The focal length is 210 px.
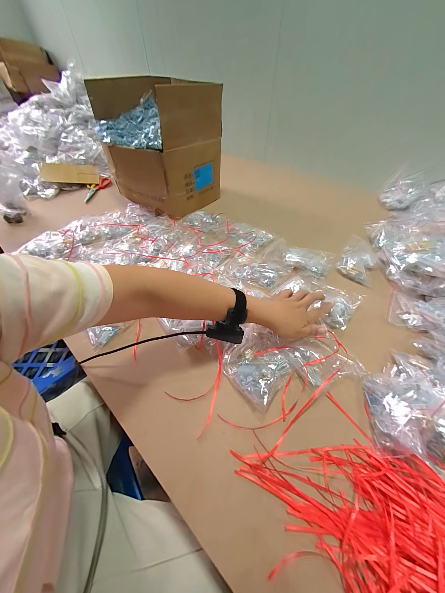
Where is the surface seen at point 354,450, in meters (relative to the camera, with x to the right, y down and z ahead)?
(0.200, 0.234, 0.313)

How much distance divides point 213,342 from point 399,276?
51.3cm

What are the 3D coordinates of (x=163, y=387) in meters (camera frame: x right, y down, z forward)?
(-0.109, 0.167, 0.381)

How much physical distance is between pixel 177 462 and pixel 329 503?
0.216 meters

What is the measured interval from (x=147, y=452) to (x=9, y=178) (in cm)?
101.2

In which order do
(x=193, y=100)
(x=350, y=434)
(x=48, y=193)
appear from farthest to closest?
(x=48, y=193)
(x=193, y=100)
(x=350, y=434)

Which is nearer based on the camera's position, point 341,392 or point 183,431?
point 183,431

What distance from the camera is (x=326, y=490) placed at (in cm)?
28.4

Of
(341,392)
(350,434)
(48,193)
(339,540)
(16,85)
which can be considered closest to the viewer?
(339,540)

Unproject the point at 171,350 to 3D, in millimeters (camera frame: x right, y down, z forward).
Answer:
(-104, 109, 418)

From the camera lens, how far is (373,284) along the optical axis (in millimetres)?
546

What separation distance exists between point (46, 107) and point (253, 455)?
1829mm

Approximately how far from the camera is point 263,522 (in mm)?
269

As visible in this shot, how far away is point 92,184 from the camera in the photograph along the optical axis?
0.949 metres

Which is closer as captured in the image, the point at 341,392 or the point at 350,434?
the point at 350,434

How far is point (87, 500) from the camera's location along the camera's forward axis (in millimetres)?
323

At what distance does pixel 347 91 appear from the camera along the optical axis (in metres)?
0.761

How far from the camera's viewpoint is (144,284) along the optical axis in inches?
10.91

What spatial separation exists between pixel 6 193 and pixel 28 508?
0.999m

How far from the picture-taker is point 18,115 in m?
1.116

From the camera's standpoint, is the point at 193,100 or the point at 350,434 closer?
the point at 350,434

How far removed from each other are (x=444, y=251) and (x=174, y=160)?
826mm

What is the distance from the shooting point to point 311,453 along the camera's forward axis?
313 millimetres
